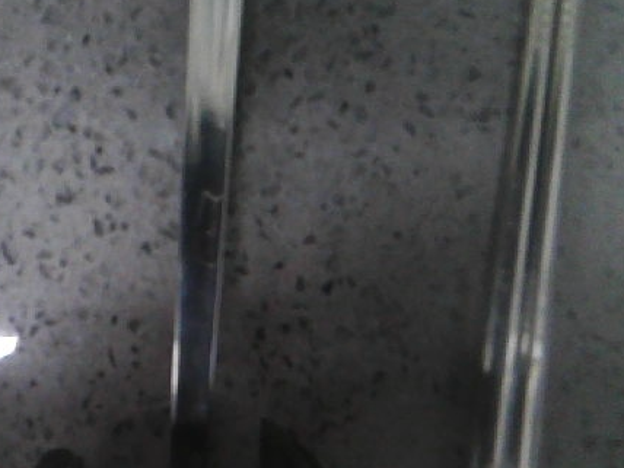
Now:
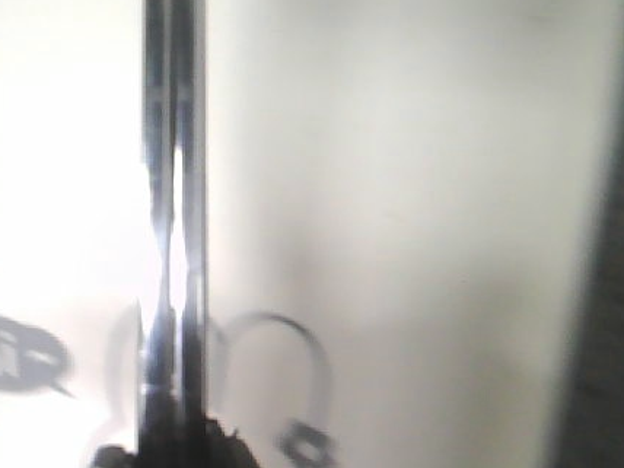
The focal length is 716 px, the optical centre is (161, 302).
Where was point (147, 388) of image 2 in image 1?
moved
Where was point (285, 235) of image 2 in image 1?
out of view
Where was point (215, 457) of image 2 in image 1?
on the gripper
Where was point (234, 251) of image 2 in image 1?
out of view
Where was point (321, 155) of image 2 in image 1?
out of view
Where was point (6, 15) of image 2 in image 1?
out of view
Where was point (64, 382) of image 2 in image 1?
out of view
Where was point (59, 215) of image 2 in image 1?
out of view
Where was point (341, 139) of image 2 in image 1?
out of view
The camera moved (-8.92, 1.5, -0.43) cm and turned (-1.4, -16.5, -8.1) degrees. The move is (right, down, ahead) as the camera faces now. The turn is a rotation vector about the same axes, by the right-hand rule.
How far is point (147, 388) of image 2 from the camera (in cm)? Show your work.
In image 1: it moved, so can't triangulate
Depth ≈ 10.8 cm
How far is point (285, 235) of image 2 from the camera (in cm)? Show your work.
In image 1: out of view, so can't triangulate
Depth ≈ 15.1 cm
